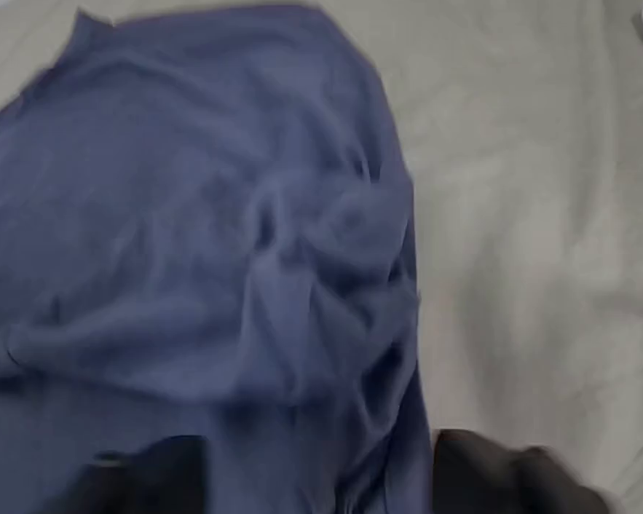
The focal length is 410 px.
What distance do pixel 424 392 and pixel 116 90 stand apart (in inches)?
13.67

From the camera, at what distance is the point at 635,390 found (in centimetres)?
13.3

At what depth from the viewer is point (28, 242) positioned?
0.258 meters

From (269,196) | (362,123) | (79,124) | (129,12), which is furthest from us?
(129,12)

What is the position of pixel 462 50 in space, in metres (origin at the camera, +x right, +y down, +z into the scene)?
(0.097, -0.143, 0.253)

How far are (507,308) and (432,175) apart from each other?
7.9cm

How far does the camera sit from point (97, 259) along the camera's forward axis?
0.236m

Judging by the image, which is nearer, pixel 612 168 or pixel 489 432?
pixel 489 432

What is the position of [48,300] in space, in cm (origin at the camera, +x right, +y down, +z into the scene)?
(-16.0, 2.5, 20.8)

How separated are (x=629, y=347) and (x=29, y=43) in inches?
27.12

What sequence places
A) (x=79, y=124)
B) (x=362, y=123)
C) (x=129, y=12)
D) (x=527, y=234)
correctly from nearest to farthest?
(x=527, y=234)
(x=362, y=123)
(x=79, y=124)
(x=129, y=12)

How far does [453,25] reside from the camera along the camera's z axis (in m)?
0.270

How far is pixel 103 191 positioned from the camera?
267mm

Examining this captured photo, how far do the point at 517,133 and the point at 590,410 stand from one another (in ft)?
0.494

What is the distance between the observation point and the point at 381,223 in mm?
201

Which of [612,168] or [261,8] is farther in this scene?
[261,8]

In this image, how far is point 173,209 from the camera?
245 mm

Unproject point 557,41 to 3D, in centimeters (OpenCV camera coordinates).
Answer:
(17.3, -15.8, 24.6)

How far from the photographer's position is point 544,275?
16.8 cm

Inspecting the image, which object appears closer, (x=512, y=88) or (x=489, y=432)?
(x=489, y=432)

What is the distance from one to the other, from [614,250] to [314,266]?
0.145m

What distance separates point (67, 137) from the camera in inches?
12.17

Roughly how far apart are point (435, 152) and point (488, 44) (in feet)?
0.385
